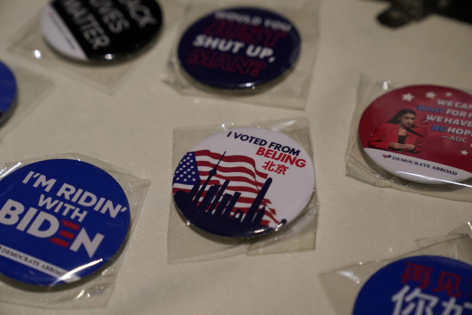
**Question:** How far is the round campaign button at (x=244, y=182) from the navy blue button at (x=239, y=48)? Give it in m.
**Answer:** 0.077

**Question:** How far is the spot at pixel (x=128, y=165) from the spot at pixel (x=98, y=25)? Give it in m.
**Answer:** 0.080

**Question:** How far is the spot at pixel (x=28, y=155) from the spot at pixel (x=255, y=25)? Give it in m.
**Answer:** 0.123

